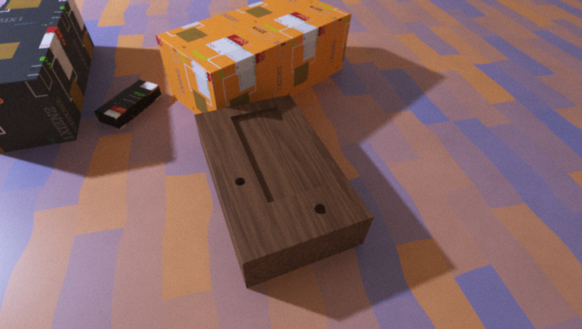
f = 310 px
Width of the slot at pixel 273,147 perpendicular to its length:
45 millimetres
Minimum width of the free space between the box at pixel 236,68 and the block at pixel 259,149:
5 millimetres
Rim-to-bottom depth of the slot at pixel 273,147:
4 millimetres
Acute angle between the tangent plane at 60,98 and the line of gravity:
0°
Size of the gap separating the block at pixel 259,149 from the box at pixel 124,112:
86 millimetres
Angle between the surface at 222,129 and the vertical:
90°
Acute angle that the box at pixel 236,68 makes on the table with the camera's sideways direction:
45°
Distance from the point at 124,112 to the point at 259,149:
160 millimetres
